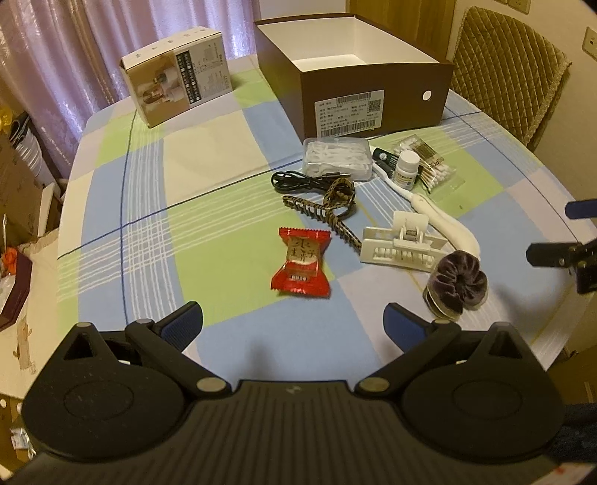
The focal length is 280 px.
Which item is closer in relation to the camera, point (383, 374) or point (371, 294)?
point (383, 374)

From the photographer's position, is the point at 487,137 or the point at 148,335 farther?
the point at 487,137

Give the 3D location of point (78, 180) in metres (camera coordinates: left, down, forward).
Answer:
(0.397, -0.105, 0.392)

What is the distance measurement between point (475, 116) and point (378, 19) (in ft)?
1.63

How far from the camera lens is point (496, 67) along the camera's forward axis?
609 millimetres

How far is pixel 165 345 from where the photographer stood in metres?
0.08

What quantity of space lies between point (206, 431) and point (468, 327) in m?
0.27

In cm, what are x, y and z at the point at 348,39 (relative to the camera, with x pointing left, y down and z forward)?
(-13.3, -48.0, 54.0)

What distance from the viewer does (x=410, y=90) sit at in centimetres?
33.2

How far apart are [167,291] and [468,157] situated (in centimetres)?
45.1

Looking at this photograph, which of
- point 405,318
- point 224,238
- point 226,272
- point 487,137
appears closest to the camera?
point 405,318

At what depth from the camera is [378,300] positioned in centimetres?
25.0

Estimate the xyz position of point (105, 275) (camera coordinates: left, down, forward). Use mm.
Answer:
(232, 47, 285)

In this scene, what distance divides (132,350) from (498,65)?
42.94 inches

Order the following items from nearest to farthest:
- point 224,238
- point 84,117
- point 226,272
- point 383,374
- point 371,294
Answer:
point 383,374, point 371,294, point 226,272, point 224,238, point 84,117

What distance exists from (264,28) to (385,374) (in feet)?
2.12

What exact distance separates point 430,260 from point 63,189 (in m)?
1.82

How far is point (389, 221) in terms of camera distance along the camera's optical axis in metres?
0.30

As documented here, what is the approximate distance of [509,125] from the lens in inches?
26.16

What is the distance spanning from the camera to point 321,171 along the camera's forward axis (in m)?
0.33

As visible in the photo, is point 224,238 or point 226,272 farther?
point 224,238

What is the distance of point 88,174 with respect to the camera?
1.299ft

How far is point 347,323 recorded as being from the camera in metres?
0.24
